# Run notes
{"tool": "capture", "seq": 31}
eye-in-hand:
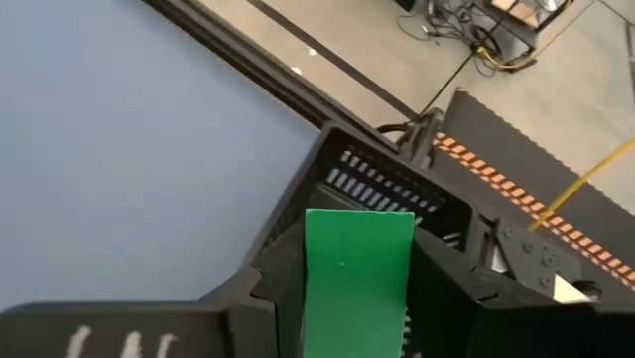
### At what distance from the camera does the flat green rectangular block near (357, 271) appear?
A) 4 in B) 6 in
A) 4 in

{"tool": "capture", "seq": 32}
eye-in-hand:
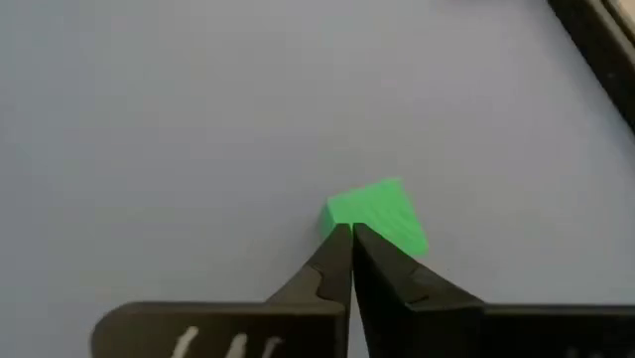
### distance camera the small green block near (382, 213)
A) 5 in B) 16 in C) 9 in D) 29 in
A) 5 in

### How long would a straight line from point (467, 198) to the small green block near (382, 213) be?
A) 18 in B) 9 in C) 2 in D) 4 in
C) 2 in

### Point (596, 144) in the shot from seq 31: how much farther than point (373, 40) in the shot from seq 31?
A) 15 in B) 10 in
A) 15 in

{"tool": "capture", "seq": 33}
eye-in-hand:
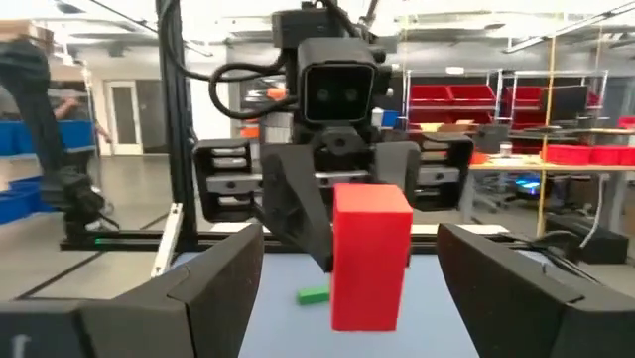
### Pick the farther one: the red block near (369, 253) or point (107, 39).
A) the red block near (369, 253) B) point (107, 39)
B) point (107, 39)

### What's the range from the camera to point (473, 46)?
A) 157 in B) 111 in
A) 157 in

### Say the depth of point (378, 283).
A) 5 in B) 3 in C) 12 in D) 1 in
A) 5 in

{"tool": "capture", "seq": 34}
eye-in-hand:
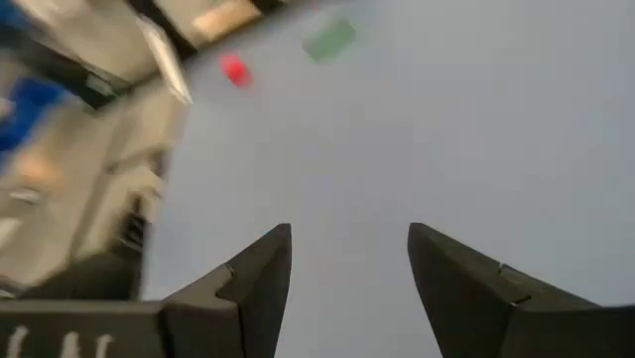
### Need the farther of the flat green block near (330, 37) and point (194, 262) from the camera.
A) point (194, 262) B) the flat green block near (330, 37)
B) the flat green block near (330, 37)

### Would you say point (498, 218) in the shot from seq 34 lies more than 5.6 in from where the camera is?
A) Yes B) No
A) Yes

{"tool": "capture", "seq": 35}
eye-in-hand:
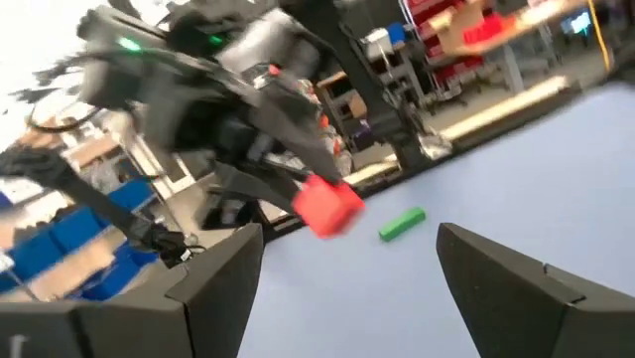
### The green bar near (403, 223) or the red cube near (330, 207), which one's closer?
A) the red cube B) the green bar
A) the red cube

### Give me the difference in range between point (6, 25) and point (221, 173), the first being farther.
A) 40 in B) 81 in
B) 81 in

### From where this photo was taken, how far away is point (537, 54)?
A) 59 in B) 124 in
B) 124 in

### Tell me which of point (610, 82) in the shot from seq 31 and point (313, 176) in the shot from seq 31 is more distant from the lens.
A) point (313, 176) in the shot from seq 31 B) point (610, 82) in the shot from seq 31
B) point (610, 82) in the shot from seq 31

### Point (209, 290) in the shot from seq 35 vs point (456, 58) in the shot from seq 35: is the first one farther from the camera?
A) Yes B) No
B) No

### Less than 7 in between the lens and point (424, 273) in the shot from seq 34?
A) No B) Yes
B) Yes

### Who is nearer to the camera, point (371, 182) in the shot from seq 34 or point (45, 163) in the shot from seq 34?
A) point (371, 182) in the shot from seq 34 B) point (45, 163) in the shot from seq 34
A) point (371, 182) in the shot from seq 34

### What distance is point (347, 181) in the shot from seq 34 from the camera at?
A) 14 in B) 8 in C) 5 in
A) 14 in

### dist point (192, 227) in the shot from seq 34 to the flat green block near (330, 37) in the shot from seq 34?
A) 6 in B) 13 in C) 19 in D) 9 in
B) 13 in

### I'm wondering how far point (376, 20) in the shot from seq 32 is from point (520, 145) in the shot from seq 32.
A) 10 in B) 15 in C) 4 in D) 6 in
C) 4 in

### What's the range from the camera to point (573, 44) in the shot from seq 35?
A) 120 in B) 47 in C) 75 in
A) 120 in

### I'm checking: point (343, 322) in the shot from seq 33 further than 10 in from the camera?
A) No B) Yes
A) No

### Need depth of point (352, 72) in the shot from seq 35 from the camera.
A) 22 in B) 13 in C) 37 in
A) 22 in

